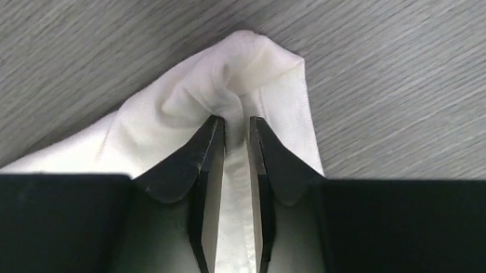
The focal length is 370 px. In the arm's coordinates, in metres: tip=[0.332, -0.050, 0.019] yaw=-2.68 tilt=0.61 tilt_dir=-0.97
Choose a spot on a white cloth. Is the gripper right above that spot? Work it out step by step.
White cloth: at (245, 76)
Going straight down, the gripper lands at: (235, 125)
Gap right in the image ≈ 0.005 m
Gap up in the image ≈ 0.021 m
Image right, in the arm's axes = (cos(yaw), sin(yaw)) = (cos(-2.68), sin(-2.68)) = (-0.895, -0.445)
Image up, in the arm's axes = (-sin(yaw), cos(yaw)) = (0.445, -0.895)
Move = gap right × image right + gap up × image up = 0.005 × (-0.895, -0.445) + 0.021 × (0.445, -0.895) = (0.005, -0.021) m
Goal = tip + move = (0.332, -0.050) + (0.005, -0.021) = (0.337, -0.071) m
Distance to move = √(0.005² + (-0.021)²) = 0.022 m
Lined up (within 0.02 m)? 0.022 ≥ 0.02, so no
